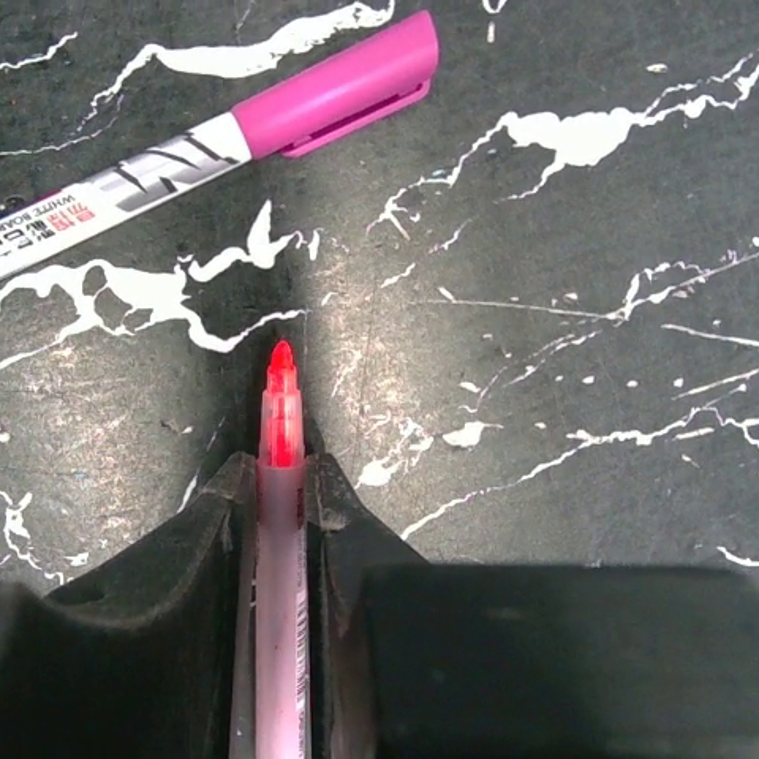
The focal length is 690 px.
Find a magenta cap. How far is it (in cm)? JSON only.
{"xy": [370, 79], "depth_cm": 13.0}
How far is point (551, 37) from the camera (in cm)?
14.1
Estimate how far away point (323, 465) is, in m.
0.13
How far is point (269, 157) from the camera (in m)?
0.14
